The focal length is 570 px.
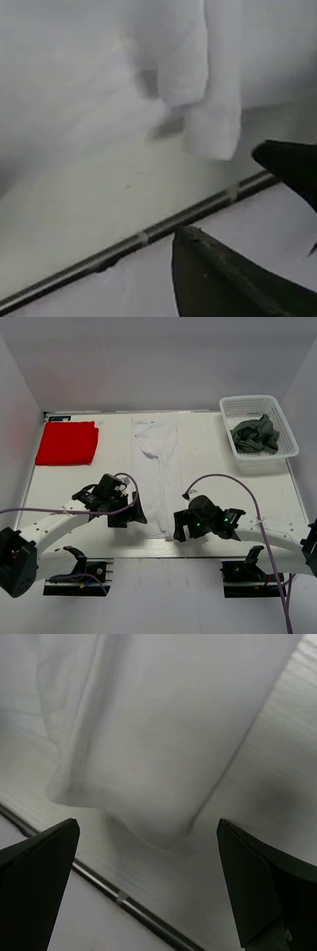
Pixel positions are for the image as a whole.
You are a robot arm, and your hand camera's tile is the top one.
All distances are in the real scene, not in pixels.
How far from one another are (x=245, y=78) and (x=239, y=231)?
11.7cm

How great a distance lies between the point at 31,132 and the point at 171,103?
6.9 centimetres

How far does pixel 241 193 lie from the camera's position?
1.138 ft

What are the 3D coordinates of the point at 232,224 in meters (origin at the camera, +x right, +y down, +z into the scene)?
(0.042, 0.040, 0.354)

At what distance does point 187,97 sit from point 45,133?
0.066m

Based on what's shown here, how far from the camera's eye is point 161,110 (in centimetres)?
25.3

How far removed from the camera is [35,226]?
236 millimetres

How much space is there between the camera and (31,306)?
10.24 inches

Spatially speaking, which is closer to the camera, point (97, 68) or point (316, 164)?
point (97, 68)

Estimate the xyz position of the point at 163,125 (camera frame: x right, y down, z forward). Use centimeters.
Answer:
(0.1, -1.5, 25.8)

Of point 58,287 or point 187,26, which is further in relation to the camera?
point 58,287

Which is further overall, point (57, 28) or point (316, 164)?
point (316, 164)

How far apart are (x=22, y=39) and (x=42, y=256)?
4.31 inches

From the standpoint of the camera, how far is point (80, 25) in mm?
195

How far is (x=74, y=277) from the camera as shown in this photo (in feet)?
0.905

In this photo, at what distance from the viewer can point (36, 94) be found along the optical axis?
0.649ft

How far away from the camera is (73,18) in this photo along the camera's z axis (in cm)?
19.1
